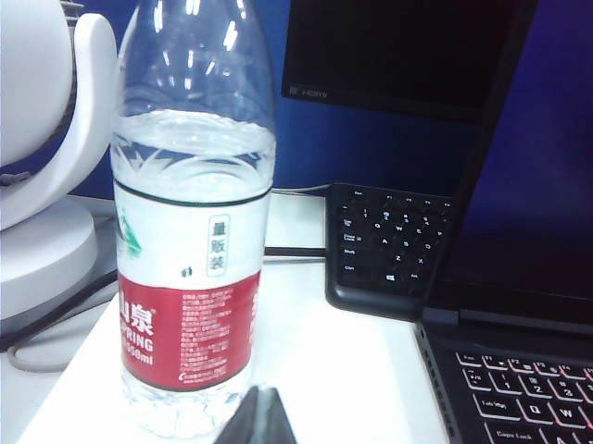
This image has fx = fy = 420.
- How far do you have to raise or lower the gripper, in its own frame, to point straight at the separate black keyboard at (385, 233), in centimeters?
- 10.5 cm down
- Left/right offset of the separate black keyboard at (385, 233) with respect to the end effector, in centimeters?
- 7.7 cm right
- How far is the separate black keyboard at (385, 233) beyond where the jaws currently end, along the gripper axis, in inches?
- 9.8 in
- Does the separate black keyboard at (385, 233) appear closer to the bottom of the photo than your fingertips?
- no
